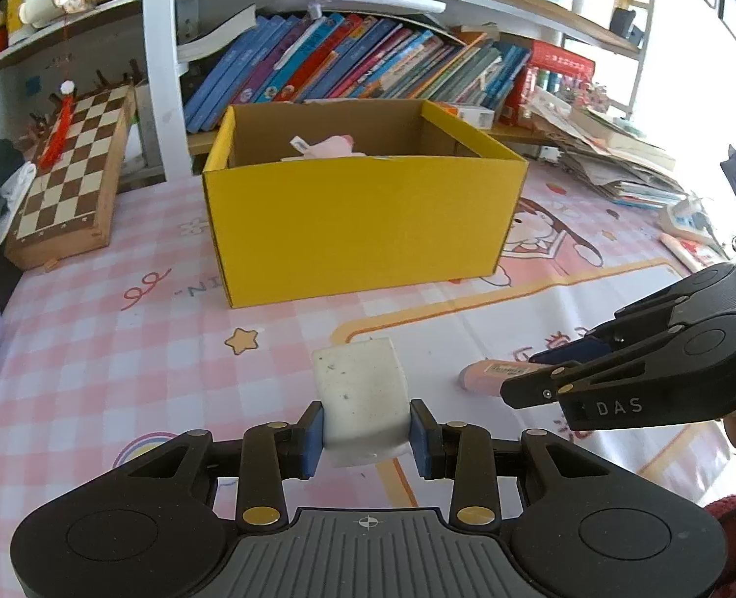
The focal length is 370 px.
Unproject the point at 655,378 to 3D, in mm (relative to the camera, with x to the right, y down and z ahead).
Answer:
(95, 25, 91)

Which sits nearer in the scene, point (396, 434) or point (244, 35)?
point (396, 434)

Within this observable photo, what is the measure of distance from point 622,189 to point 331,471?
647mm

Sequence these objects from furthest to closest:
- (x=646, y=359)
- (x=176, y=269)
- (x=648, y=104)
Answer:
(x=648, y=104) > (x=176, y=269) > (x=646, y=359)

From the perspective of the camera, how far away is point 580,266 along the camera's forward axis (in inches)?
14.51

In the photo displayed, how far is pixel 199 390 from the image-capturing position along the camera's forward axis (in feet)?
0.734

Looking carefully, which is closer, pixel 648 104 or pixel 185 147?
pixel 185 147

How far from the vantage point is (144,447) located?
187 millimetres

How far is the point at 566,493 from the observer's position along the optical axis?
0.059 m

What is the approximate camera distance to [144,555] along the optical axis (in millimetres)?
41

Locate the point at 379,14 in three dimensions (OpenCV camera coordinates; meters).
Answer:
(0.018, -0.465, 0.465)

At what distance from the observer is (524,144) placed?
25.67 inches

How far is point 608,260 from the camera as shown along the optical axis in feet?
1.272

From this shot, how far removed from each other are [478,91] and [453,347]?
578 millimetres

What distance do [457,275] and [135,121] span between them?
0.534 m

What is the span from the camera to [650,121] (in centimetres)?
61.3

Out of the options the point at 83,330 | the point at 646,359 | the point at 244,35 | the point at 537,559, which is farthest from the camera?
the point at 244,35

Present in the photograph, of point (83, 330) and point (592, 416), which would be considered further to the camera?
point (83, 330)

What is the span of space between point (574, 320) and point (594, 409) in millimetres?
214

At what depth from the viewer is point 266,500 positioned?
0.204ft

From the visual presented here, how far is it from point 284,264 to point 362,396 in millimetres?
150

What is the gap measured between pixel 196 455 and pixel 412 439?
75 mm

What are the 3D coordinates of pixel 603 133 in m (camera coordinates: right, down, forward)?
(0.404, -0.293, 0.491)
